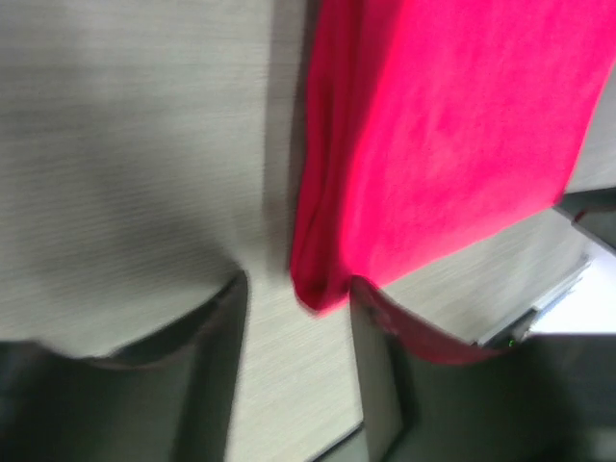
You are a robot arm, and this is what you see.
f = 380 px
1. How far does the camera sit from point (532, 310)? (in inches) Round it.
Approximately 21 in.
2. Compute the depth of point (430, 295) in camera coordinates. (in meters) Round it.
I'd say 0.28 m.
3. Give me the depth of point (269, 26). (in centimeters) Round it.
It's roughly 11 cm from the lens.
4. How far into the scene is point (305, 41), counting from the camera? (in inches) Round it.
Roughly 5 in from the viewpoint.
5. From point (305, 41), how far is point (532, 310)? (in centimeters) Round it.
55 cm or so.
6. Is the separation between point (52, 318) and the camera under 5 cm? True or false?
false
